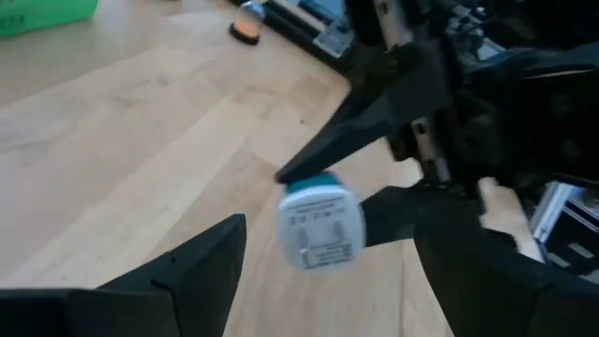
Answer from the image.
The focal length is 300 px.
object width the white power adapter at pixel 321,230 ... 30 mm
